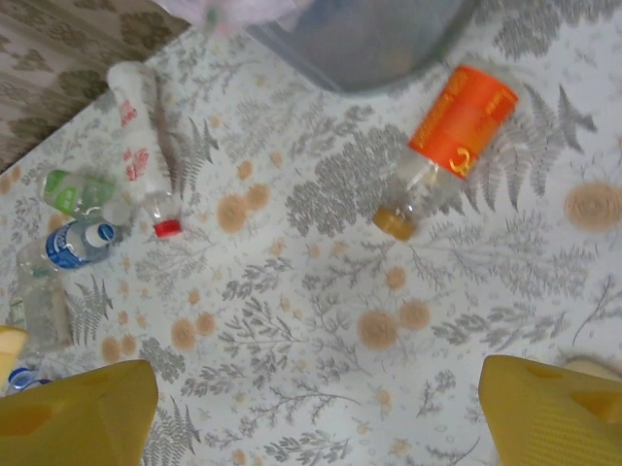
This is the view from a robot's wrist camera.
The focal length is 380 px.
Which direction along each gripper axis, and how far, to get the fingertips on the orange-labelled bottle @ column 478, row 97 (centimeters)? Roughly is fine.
Right 13 cm, then up 4 cm, then forward 24 cm
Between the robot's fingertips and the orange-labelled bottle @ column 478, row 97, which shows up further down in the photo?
The robot's fingertips
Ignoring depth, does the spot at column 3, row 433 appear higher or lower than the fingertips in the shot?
Lower
